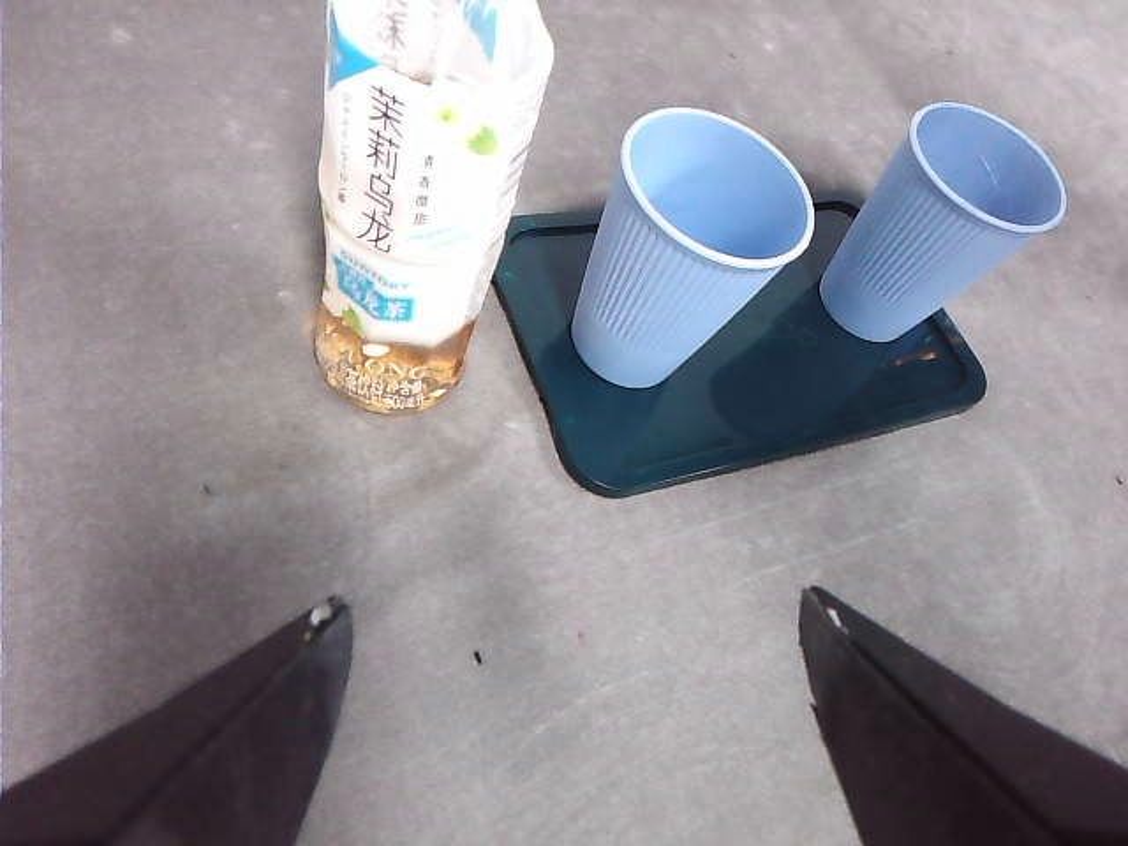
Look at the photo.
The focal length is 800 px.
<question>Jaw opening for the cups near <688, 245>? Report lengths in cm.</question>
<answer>About 7.4 centimetres</answer>
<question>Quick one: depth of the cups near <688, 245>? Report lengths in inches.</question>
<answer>About 11.6 inches</answer>
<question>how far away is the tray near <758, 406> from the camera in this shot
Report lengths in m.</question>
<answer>About 0.406 metres</answer>
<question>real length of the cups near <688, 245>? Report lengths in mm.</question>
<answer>About 118 millimetres</answer>
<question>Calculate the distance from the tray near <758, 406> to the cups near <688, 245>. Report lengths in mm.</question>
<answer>About 135 millimetres</answer>
